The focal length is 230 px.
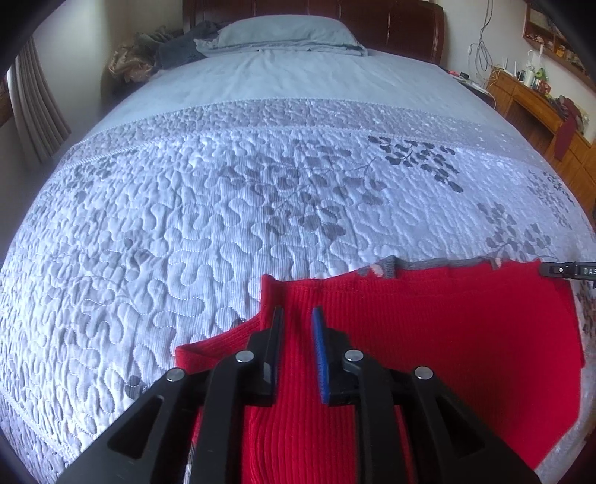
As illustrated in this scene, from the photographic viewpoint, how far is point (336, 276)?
18.7cm

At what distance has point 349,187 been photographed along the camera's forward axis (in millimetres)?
275

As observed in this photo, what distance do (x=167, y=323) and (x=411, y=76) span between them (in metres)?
1.090

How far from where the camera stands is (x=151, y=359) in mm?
142

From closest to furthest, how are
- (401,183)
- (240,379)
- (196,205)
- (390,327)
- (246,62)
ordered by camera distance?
(240,379), (390,327), (196,205), (401,183), (246,62)

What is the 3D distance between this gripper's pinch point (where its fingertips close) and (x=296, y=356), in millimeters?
36

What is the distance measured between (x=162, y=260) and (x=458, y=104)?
93.1cm

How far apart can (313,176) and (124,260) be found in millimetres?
248

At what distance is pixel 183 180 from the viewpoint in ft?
0.867

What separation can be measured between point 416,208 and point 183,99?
605 mm

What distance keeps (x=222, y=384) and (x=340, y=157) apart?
1.047 feet

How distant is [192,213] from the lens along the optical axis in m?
0.237

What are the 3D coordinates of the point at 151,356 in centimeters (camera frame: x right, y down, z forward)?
(-11.8, 8.3, 14.3)

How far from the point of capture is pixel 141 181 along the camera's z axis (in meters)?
0.262

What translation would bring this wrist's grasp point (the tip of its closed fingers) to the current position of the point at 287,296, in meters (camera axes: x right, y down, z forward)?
(-0.007, -0.002, 0.043)

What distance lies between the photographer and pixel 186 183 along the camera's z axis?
26.2cm

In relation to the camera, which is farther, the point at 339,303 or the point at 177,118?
the point at 177,118

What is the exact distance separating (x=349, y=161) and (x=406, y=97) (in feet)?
1.441

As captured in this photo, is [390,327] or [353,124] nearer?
[390,327]

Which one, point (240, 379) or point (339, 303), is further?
point (339, 303)

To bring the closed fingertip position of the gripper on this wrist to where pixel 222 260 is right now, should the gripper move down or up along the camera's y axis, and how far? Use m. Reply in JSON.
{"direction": "up", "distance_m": 0.028}

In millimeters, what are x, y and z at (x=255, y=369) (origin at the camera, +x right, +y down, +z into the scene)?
(-15, 43, 76)

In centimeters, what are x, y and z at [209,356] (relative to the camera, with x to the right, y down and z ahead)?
(-6.2, 7.3, 14.1)

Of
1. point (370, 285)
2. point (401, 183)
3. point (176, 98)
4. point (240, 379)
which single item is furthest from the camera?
point (176, 98)

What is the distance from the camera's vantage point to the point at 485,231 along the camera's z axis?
0.239 meters

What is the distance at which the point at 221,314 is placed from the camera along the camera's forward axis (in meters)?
0.175

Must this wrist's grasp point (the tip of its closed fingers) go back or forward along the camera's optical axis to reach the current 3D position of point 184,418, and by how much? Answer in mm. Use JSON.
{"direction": "back", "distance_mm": 77}
